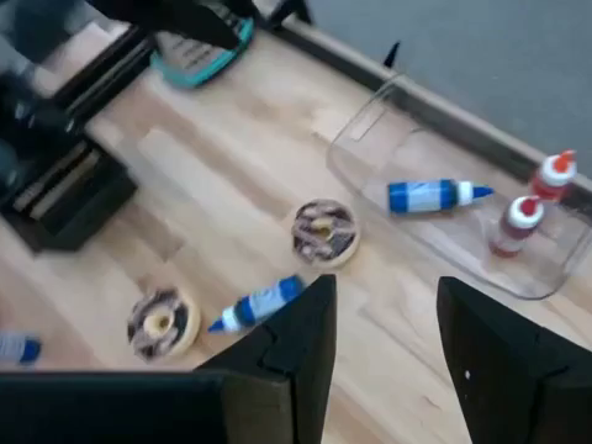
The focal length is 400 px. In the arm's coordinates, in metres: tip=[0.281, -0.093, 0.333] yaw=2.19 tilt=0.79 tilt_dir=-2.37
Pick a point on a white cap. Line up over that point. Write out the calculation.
White cap: pixel (524, 221)
Where the gripper would land: (410, 374)
Offset right in the picture ≈ 0.112 m
Offset up in the picture ≈ 0.125 m
Picture right, in the arm's axes = (cos(yaw), sin(yaw)) = (cos(2.19), sin(2.19)) = (-0.580, 0.814)
Picture up, in the arm's axes = (-sin(yaw), cos(yaw)) = (-0.814, -0.580)
Move = offset right · picture right + offset up · picture up = 0.112 · (-0.580, 0.814) + 0.125 · (-0.814, -0.580) = (-0.167, 0.019) m
Target = tip + move = (0.281, -0.093) + (-0.167, 0.019) = (0.114, -0.074) m
Length of the move = √((-0.167)² + 0.019²) = 0.168 m
Lined up already (within 0.02 m)? 0.168 ≥ 0.02, so no
